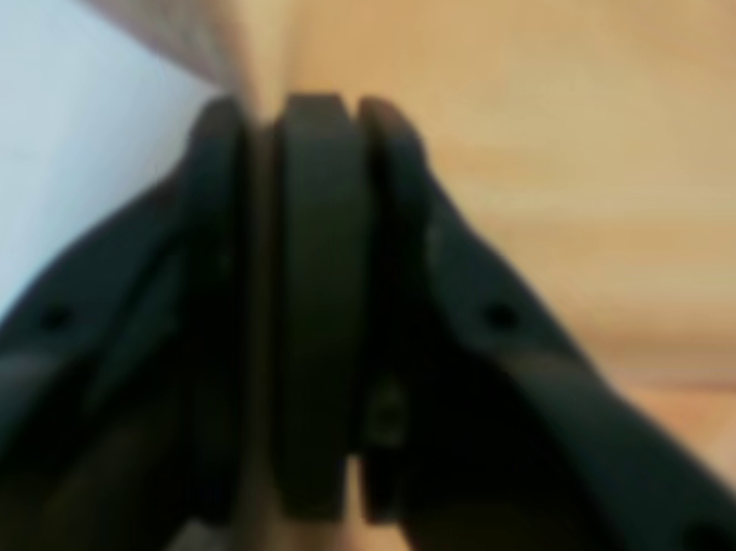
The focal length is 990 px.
camera-to-point <6, 210> distance	17.4 cm
further back: point <161, 336> or point <567, 154>	Point <567, 154>
point <596, 484>-to-point <578, 121> depth gap	11.5 cm
point <6, 210> ↔ point <596, 484> distance	13.5 cm
